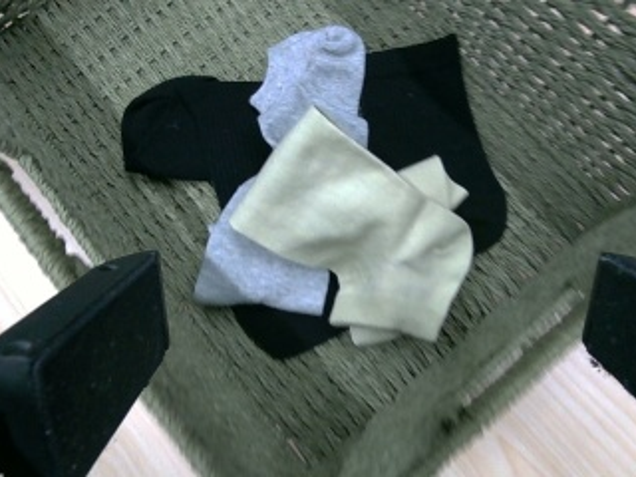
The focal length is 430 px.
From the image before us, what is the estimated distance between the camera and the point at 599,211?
0.269m

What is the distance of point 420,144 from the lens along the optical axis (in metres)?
0.280

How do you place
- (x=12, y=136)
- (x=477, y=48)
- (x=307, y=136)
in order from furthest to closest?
1. (x=477, y=48)
2. (x=12, y=136)
3. (x=307, y=136)

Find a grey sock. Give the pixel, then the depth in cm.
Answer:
[309,76], 27.8 cm

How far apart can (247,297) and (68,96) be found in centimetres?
19.9

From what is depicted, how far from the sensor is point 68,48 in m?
0.317

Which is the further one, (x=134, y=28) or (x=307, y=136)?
(x=134, y=28)

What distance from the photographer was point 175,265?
0.282m

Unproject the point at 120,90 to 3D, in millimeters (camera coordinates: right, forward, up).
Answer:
(-139, 310, 105)

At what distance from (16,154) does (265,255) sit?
137 millimetres

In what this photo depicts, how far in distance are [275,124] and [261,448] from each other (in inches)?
6.88

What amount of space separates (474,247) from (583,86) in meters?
0.107

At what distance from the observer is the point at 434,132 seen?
281 millimetres

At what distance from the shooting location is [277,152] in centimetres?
21.8

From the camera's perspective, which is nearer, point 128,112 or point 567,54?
point 567,54

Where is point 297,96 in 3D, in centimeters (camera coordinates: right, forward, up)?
(-1.3, 26.7, 8.8)

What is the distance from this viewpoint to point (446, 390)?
0.198m

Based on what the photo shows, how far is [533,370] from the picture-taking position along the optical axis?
0.150 meters

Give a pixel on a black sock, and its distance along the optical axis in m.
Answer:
(185, 124), 0.289 m

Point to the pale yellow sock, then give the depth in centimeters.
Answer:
[364,233], 22.6 centimeters
